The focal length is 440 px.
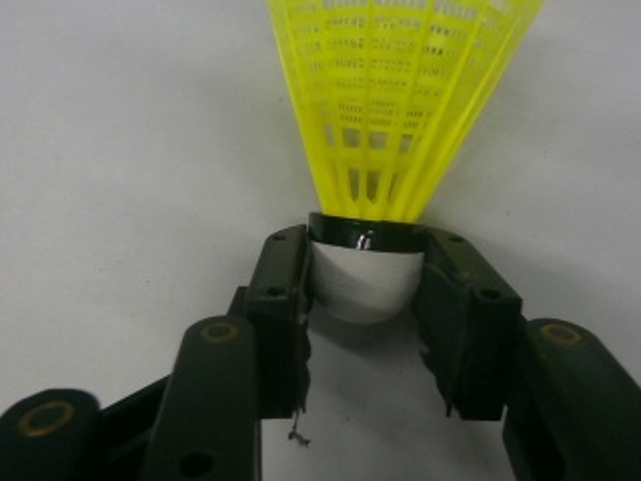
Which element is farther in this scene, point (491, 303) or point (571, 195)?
point (571, 195)

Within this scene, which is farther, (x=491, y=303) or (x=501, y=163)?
(x=501, y=163)

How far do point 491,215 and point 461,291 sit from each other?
0.171ft

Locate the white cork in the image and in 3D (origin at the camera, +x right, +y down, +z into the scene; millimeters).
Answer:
[367,287], at (9, 9, 82)

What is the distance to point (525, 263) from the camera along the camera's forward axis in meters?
0.11

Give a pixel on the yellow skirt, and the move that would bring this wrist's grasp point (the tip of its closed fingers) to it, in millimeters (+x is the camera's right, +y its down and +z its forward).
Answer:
[403, 99], offset (5, -30, -41)

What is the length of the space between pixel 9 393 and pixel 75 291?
0.03 metres

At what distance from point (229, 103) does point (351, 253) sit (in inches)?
2.73

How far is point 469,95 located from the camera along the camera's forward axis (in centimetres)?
7.2

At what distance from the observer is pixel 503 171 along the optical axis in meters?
0.12

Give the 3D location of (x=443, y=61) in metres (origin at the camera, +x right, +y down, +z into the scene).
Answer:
(0.020, -0.029, 0.069)

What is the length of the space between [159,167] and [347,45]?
72mm

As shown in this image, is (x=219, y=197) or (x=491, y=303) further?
(x=219, y=197)

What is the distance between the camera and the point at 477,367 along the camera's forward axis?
69mm

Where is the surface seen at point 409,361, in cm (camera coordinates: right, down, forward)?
(2.2, 3.0, 11.0)

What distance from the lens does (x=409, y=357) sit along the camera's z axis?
0.360 ft

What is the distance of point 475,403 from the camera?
7.1 centimetres

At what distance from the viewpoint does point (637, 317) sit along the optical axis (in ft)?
0.35

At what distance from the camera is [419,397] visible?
10.8cm
